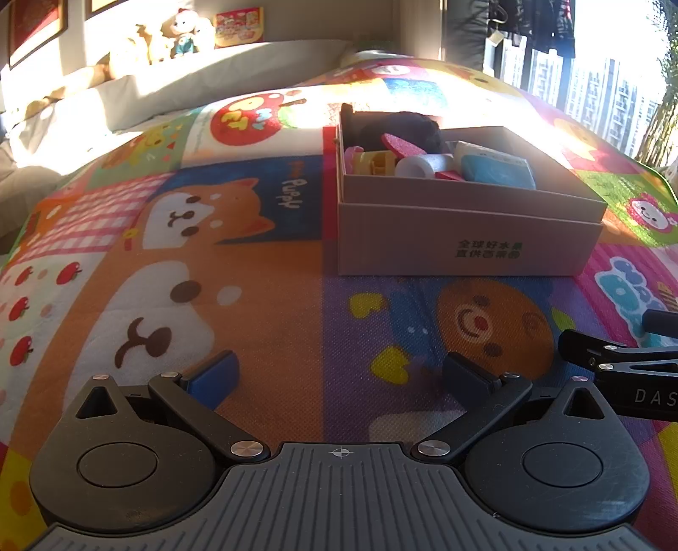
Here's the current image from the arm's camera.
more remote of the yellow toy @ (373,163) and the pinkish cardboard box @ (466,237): The yellow toy.
